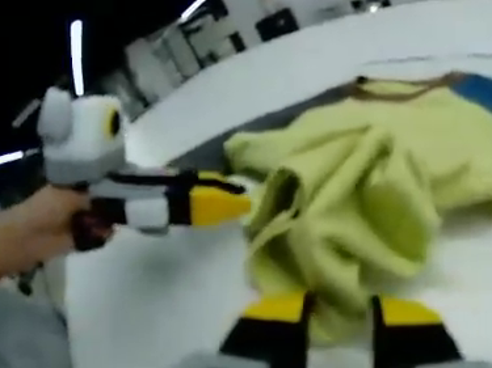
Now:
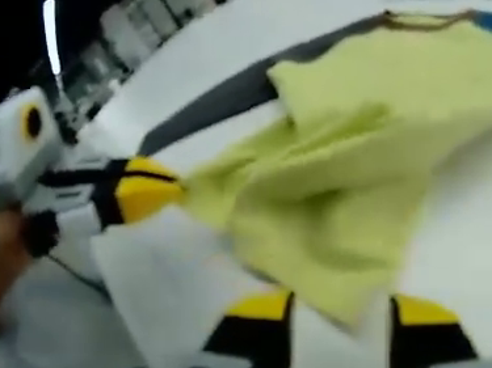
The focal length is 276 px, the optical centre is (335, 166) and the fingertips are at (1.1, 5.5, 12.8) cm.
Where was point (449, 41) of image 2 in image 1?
[422, 111]
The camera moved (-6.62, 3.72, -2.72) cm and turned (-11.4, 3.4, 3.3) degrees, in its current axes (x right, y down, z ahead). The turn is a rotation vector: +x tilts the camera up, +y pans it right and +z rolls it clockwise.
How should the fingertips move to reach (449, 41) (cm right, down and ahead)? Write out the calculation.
Same point in image 1: (422, 111)
Lens distortion: too large to triangulate
Depth by eye ≈ 25.4 cm
Right of the camera ≈ 12.1 cm
Down from the camera ≈ -13.4 cm
From the fingertips = (right, down, depth) - fingertips = (12.1, -13.4, 25.4) - (1.1, 5.5, 12.8) = (11.0, -18.9, 12.6) cm
Would the fingertips close on that exact spot? no
